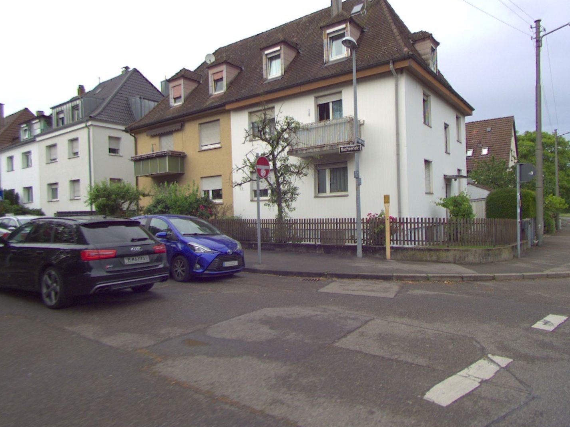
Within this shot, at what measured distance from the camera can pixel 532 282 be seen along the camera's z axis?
28.8ft

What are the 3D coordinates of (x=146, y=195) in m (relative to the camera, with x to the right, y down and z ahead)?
(-7.31, -0.92, 20.85)

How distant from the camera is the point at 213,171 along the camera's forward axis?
21.1 m

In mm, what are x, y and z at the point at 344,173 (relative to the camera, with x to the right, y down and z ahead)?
(2549, -1637, 17034)

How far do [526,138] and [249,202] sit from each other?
187ft

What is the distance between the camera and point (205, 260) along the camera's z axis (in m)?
8.77

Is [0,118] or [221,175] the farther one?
[0,118]

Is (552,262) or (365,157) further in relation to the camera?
(365,157)

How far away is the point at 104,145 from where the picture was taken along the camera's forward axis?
28.8 metres

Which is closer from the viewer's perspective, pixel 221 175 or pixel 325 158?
pixel 325 158

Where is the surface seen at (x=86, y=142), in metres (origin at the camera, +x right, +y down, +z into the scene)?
(-14.31, -4.93, 28.44)

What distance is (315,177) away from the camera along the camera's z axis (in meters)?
17.4

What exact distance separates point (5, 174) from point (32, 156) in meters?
6.06

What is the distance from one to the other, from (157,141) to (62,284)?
18849 mm

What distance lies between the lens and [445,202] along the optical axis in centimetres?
1704

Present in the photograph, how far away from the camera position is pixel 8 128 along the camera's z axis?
44.6m

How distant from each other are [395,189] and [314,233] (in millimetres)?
4309

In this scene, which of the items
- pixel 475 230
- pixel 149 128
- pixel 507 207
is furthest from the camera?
pixel 149 128

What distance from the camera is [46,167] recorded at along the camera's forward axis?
32.4 meters

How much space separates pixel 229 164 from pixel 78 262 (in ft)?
48.3

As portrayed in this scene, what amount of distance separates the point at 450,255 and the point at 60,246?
9308 millimetres

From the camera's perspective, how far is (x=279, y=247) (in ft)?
44.6

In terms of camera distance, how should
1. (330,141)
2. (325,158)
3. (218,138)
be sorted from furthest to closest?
(218,138)
(325,158)
(330,141)
